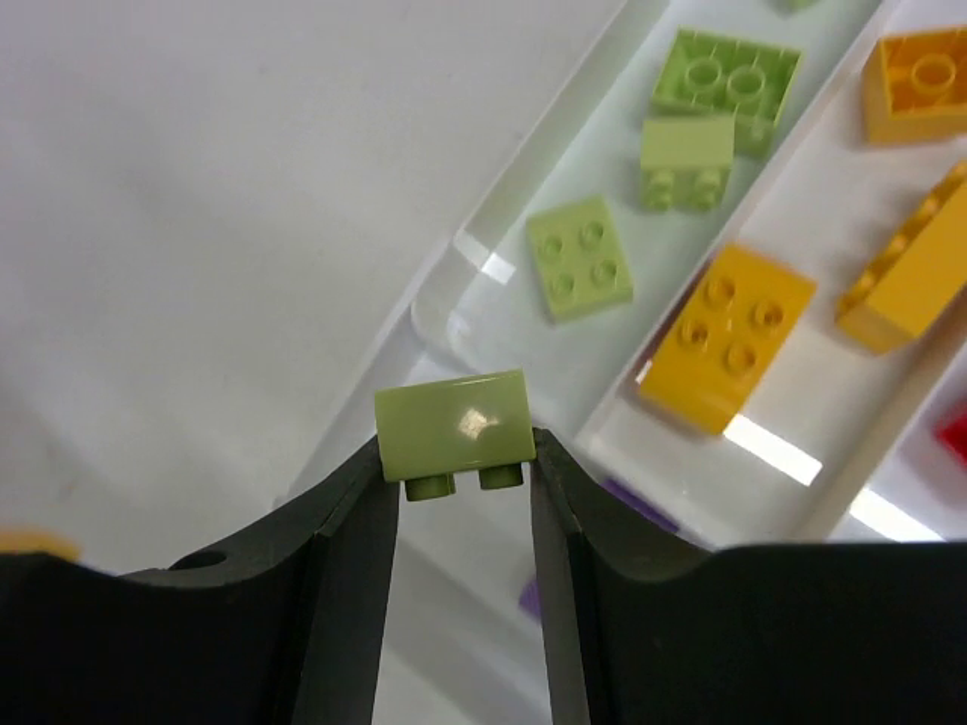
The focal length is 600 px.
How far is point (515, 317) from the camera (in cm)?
24.7
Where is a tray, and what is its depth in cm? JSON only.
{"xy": [821, 207], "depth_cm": 22.4}
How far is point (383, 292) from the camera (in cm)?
27.1
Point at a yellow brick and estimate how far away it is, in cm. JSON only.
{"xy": [747, 302], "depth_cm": 18.8}
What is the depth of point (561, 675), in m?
0.087
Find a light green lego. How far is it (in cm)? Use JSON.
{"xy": [576, 245], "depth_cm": 22.6}
